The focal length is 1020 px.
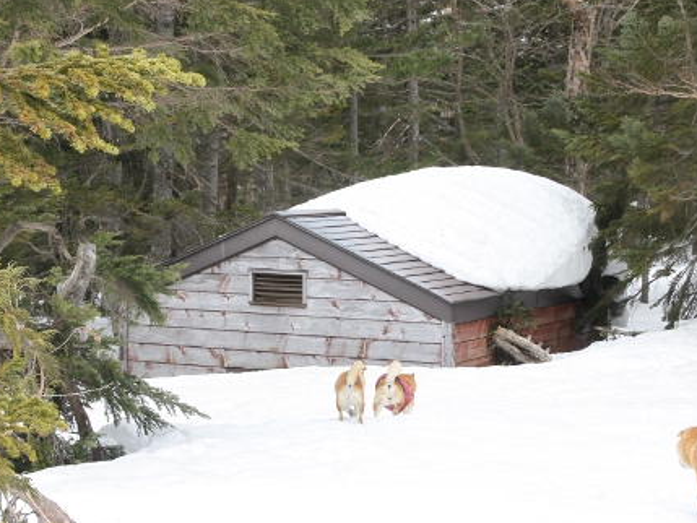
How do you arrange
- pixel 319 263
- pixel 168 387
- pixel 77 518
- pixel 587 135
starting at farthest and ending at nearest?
pixel 587 135, pixel 319 263, pixel 168 387, pixel 77 518

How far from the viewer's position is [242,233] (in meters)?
14.5

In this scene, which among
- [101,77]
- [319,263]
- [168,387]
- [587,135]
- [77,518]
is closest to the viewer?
[101,77]

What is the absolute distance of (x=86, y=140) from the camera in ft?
9.66

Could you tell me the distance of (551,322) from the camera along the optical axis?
16451mm

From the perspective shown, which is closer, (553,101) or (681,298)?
(681,298)

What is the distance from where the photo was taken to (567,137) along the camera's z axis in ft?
55.0

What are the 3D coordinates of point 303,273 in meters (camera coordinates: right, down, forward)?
(-0.63, 0.17, 14.29)

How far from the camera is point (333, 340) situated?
14.1 m

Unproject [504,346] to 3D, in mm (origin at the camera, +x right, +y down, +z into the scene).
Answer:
(2154, 1175, 13965)

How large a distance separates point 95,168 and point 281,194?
9198mm

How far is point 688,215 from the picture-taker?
55.0ft

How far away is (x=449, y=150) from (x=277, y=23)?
15.3 metres

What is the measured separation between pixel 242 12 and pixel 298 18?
1.56 metres

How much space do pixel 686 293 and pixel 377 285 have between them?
7.27m

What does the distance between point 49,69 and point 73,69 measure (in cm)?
8

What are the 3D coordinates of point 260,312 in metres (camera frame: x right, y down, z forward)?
(-1.25, 0.73, 14.59)

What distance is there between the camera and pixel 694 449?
529 centimetres

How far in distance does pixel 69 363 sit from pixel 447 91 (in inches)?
799

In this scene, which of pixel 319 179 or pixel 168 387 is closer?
pixel 168 387

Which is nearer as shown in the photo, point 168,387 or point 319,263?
point 168,387

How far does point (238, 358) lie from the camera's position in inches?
584

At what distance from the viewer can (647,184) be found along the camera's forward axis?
50.4 feet
